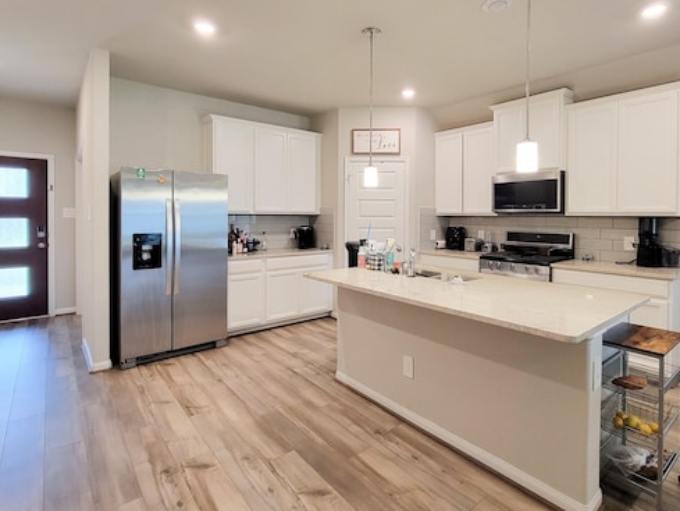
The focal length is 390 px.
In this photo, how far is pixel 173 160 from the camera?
4475 millimetres

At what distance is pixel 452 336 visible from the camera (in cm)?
220

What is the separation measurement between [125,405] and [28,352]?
1.86 m

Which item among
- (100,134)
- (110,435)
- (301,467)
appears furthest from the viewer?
(100,134)

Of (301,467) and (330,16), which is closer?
(301,467)

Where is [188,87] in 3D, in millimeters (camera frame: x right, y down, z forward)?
(-1605, -1824, 4297)

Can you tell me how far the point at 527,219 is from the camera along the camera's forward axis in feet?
13.8

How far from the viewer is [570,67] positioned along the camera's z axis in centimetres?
331

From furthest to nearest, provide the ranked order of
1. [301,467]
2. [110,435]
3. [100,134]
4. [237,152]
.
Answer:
[237,152] > [100,134] > [110,435] > [301,467]

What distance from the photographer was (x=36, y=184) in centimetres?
521

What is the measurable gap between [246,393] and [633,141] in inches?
147

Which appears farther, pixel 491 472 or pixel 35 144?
pixel 35 144

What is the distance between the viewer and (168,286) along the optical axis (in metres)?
3.80

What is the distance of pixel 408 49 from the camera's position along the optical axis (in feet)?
10.2

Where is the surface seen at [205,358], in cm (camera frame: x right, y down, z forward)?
(-122, 93, 387)

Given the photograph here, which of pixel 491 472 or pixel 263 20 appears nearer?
pixel 491 472

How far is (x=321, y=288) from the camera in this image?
5.07 metres

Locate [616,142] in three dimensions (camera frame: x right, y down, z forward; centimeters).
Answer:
(242, -98, 315)

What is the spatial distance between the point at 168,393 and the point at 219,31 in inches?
107

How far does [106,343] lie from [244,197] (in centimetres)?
197

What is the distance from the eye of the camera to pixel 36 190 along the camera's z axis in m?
5.22

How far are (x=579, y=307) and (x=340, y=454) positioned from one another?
1.50m

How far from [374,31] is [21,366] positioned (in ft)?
13.4
